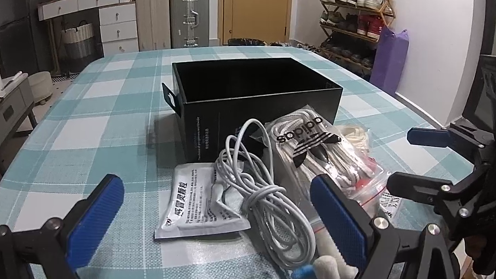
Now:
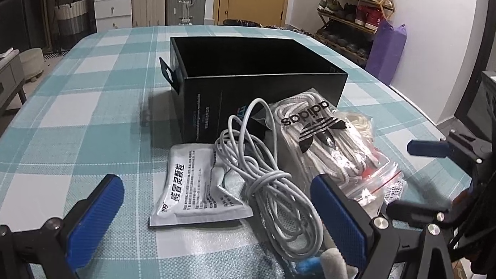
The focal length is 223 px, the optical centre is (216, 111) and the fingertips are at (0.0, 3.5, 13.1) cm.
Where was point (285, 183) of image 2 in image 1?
[280, 197]
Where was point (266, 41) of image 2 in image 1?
[264, 62]
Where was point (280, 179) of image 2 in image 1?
[275, 193]
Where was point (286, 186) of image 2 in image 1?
[280, 200]
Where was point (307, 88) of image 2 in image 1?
[302, 105]
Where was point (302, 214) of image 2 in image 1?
[295, 226]
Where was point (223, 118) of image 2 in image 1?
[222, 138]
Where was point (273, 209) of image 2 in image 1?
[270, 222]
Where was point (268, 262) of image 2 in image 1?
[265, 271]
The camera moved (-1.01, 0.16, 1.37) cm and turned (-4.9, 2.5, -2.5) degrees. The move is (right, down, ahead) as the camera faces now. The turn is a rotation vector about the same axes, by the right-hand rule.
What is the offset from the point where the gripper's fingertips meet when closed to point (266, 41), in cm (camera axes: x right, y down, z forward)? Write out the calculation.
Match in image 1: (264, 62)
Lens distortion: small
Without the rotation = (264, 62) rotated by (4.9, -2.5, 2.5) degrees = (257, 44)
Parallax in x = 257 − 266 = -9 px, too small to triangulate
Depth ≈ 29.4 cm
Right of the camera ≈ 6.9 cm
Down from the camera ≈ -9.6 cm
From the fingertips = (right, down, depth) − fingertips = (6.9, -9.6, 29.4) − (0.0, 3.5, 13.1) = (6.9, -13.1, 16.3) cm
Would the fingertips close on that exact spot? no
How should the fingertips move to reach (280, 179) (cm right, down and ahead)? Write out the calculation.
Match in image 1: (275, 193)
Lens distortion: small
Without the rotation = (275, 193) rotated by (4.9, -2.5, 2.5) degrees = (260, 173)
Parallax in x = 260 − 280 = -20 px
Pixels from centre = 260 − 216 = 44 px
Depth = (focal length × move right − pixels from centre × move ahead) / parallax = (223 × (-1.01) − 44 × 1.37) / (-20) = (-225.23 − 60.28) / (-20) = -285.51 / (-20) = 14.3 cm
Right of the camera ≈ 4.4 cm
Down from the camera ≈ 4.7 cm
From the fingertips = (right, down, depth) − fingertips = (4.4, 4.7, 14.3) − (0.0, 3.5, 13.1) = (4.4, 1.2, 1.2) cm
Would the fingertips close on that exact spot? maybe
